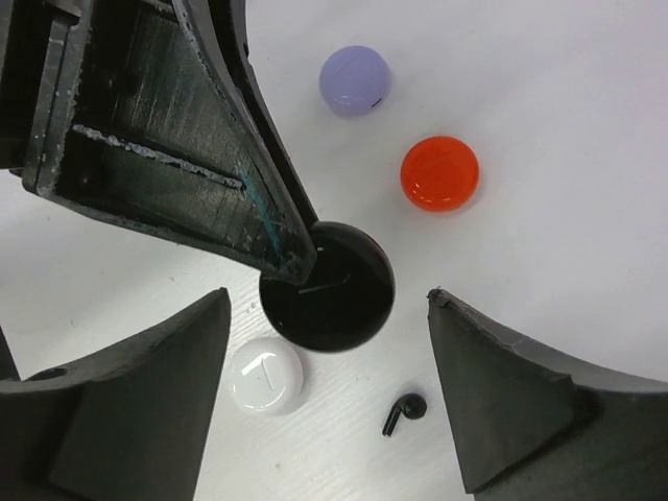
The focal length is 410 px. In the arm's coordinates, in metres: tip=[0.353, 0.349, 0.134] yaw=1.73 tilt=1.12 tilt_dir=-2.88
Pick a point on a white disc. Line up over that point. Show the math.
White disc: pixel (268, 377)
Going straight down, the gripper lands at: (329, 297)
Error right in the picture ≈ -0.061 m
Error up in the picture ≈ -0.037 m
Picture right, in the arm's axes = (cos(yaw), sin(yaw)) = (cos(1.73), sin(1.73)) = (-0.159, 0.987)
Picture up, in the arm's axes = (-sin(yaw), cos(yaw)) = (-0.987, -0.159)
Move = error right × picture right + error up × picture up = -0.061 × (-0.159, 0.987) + (-0.037) × (-0.987, -0.159) = (0.046, -0.054) m
Goal = tip + move = (0.353, 0.349) + (0.046, -0.054) = (0.399, 0.295) m
Length of the move = √(0.046² + (-0.054)²) = 0.071 m
Lined up to begin with (within 0.02 m)? 0.071 ≥ 0.02, so no
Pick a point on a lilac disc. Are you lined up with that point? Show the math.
Lilac disc: pixel (355, 79)
Going straight down, the gripper lands at: (329, 297)
Error right in the picture ≈ -0.002 m
Error up in the picture ≈ 0.157 m
Picture right, in the arm's axes = (cos(yaw), sin(yaw)) = (cos(1.73), sin(1.73)) = (-0.159, 0.987)
Picture up, in the arm's axes = (-sin(yaw), cos(yaw)) = (-0.987, -0.159)
Move = error right × picture right + error up × picture up = -0.002 × (-0.159, 0.987) + 0.157 × (-0.987, -0.159) = (-0.155, -0.027) m
Goal = tip + move = (0.353, 0.349) + (-0.155, -0.027) = (0.198, 0.322) m
Length of the move = √((-0.155)² + (-0.027)²) = 0.157 m
Lined up (within 0.02 m)? 0.157 ≥ 0.02, so no
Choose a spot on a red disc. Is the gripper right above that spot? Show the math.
Red disc: pixel (438, 172)
Going straight down, the gripper lands at: (329, 297)
Error right in the picture ≈ 0.049 m
Error up in the picture ≈ 0.085 m
Picture right, in the arm's axes = (cos(yaw), sin(yaw)) = (cos(1.73), sin(1.73)) = (-0.159, 0.987)
Picture up, in the arm's axes = (-sin(yaw), cos(yaw)) = (-0.987, -0.159)
Move = error right × picture right + error up × picture up = 0.049 × (-0.159, 0.987) + 0.085 × (-0.987, -0.159) = (-0.092, 0.035) m
Goal = tip + move = (0.353, 0.349) + (-0.092, 0.035) = (0.261, 0.384) m
Length of the move = √((-0.092)² + 0.035²) = 0.098 m
Lined up (within 0.02 m)? 0.098 ≥ 0.02, so no
